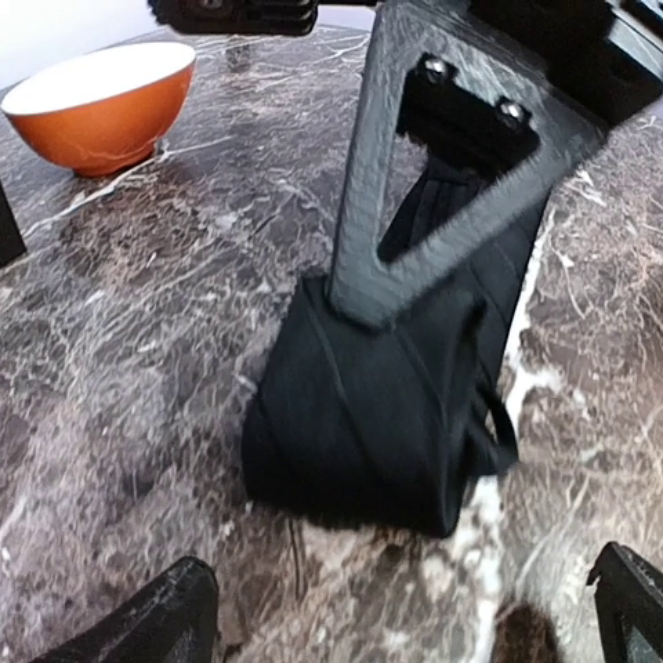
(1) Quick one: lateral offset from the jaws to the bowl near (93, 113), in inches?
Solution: 5.9 inches left.
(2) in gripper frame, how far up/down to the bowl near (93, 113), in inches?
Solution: 4.4 inches up.
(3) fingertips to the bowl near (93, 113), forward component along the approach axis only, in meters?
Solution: 0.143 meters.
